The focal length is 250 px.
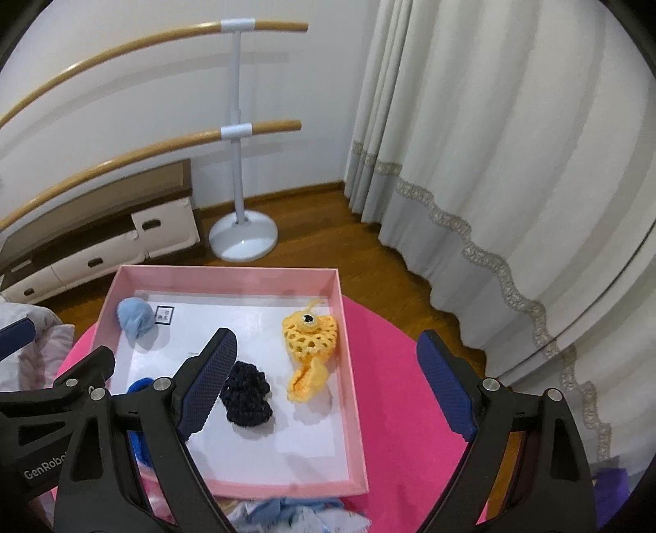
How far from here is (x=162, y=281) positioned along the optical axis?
0.911 ft

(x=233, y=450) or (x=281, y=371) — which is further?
(x=281, y=371)

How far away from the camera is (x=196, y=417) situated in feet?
0.220

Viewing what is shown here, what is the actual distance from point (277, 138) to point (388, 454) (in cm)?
146.3

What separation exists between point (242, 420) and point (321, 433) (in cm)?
7.7

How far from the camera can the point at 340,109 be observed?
1.318m

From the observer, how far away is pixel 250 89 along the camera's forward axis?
1002 millimetres

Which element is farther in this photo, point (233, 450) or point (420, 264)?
point (420, 264)

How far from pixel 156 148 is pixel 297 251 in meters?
0.876

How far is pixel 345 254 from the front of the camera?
1384 millimetres

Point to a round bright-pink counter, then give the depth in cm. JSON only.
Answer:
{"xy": [394, 369], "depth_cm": 26.7}

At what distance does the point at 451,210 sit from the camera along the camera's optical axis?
959 millimetres

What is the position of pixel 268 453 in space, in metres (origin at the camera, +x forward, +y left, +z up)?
(0.189, 0.056, -0.179)

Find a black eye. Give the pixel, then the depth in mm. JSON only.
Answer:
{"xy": [308, 319], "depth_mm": 252}

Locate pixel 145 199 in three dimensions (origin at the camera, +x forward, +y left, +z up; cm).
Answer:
(85.9, 77.8, 27.8)

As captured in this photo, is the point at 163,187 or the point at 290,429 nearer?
the point at 290,429

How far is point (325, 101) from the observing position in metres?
1.236

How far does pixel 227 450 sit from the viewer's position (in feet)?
0.601

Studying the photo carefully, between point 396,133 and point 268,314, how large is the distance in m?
1.108
